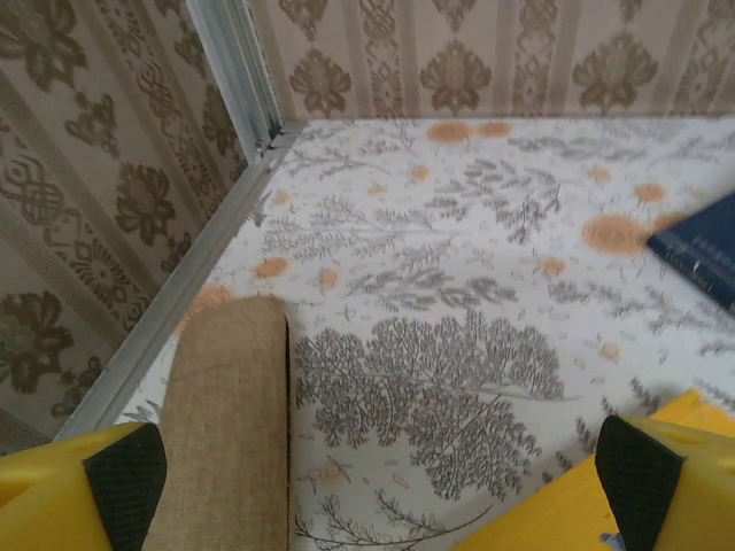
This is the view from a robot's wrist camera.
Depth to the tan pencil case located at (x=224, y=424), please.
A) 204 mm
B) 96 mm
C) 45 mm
A
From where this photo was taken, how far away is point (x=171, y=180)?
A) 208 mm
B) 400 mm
B
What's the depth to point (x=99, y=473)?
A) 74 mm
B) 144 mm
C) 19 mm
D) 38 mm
A
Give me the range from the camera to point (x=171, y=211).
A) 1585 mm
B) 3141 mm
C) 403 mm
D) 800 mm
C
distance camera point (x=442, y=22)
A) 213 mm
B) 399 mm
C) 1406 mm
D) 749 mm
B
